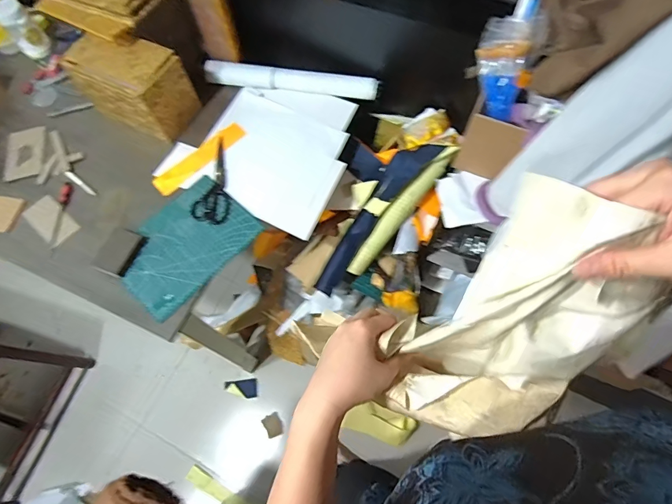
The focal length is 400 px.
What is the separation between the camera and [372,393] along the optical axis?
0.390 meters

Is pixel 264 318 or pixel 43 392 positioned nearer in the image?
pixel 264 318

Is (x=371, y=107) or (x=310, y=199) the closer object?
(x=310, y=199)

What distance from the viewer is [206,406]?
1466 mm

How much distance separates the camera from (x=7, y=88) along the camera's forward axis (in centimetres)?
106.2

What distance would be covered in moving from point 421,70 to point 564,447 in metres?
0.916

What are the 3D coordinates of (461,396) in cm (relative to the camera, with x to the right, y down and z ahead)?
(12.8, 14.8, 40.6)

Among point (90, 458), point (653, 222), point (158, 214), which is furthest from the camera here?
point (90, 458)

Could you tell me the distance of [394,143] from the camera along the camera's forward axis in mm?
1072

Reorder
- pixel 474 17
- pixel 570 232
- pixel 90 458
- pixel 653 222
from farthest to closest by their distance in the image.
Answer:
1. pixel 90 458
2. pixel 474 17
3. pixel 570 232
4. pixel 653 222

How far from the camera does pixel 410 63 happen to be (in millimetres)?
978

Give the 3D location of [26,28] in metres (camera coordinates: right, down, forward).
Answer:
(-0.822, -0.596, 1.053)

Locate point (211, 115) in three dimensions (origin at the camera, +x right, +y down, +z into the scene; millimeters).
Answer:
(-339, -370, 1076)

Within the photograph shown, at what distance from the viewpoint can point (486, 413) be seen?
1.301ft

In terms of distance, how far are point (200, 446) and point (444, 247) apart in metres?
1.110

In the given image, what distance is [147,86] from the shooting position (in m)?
0.865

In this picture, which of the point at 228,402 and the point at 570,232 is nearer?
the point at 570,232

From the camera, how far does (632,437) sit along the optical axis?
0.265 m

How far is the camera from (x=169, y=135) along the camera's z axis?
956 millimetres

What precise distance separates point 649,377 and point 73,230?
1.374 m

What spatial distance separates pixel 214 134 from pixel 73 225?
379 millimetres

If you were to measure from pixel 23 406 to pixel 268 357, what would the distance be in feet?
2.858

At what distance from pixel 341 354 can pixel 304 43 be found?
970 millimetres
